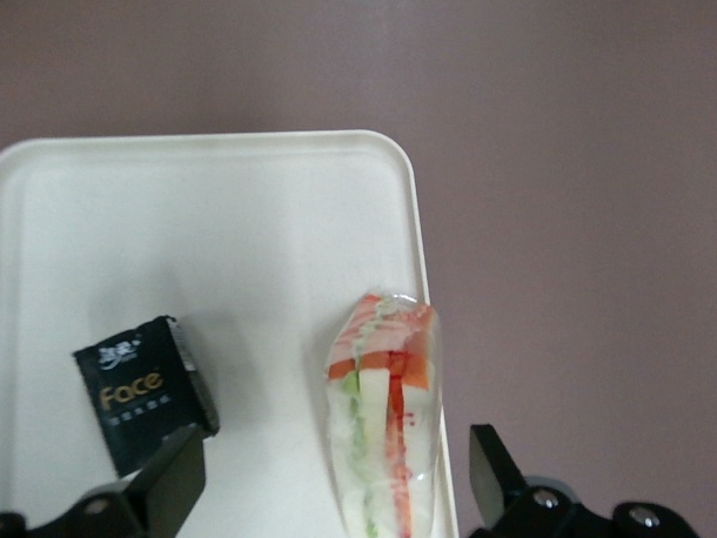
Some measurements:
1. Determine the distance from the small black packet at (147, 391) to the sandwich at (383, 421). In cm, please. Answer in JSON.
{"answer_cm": 13.1}
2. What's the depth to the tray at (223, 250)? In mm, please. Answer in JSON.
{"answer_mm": 295}
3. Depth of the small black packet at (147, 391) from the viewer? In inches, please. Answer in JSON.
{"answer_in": 9.7}
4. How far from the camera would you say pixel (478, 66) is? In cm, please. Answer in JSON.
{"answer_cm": 34.9}
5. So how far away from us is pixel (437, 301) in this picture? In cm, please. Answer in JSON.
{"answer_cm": 30.8}
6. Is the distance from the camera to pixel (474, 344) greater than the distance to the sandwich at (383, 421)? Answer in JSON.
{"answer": true}
